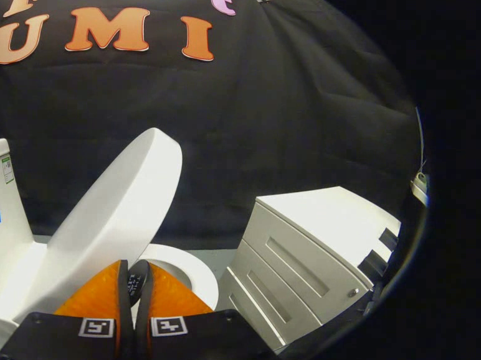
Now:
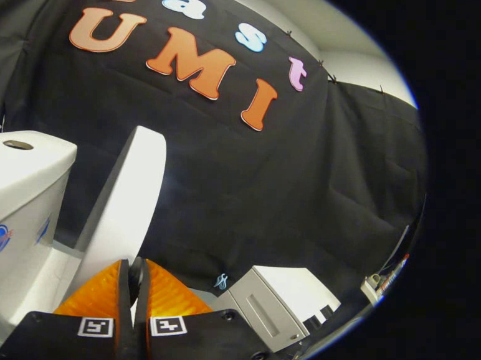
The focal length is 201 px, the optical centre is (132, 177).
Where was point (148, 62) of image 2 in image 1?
[67, 46]
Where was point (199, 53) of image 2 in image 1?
[110, 19]
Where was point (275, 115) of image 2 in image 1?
[221, 41]
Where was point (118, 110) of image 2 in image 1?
[68, 99]
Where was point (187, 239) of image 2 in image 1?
[197, 194]
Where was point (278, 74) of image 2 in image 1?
[201, 6]
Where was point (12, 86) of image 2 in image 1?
out of view
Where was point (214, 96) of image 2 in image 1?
[144, 46]
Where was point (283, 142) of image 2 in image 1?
[244, 63]
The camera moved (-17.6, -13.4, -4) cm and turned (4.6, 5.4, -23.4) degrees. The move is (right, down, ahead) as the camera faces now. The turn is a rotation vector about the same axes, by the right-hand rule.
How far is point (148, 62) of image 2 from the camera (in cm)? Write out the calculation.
Same point in image 1: (67, 46)
Lens distortion: too large to triangulate
Depth ~ 91.5 cm
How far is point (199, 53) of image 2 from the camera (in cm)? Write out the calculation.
Same point in image 1: (110, 19)
Lens distortion: too large to triangulate
Depth ~ 88.3 cm
